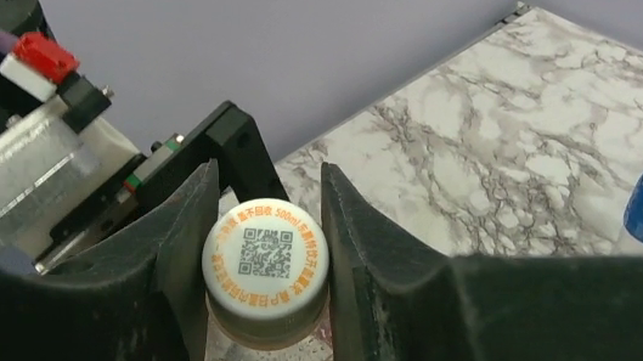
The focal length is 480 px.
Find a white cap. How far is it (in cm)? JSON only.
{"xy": [266, 258], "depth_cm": 10.9}
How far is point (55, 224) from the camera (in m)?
0.175
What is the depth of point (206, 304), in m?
0.114
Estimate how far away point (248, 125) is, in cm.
21.9
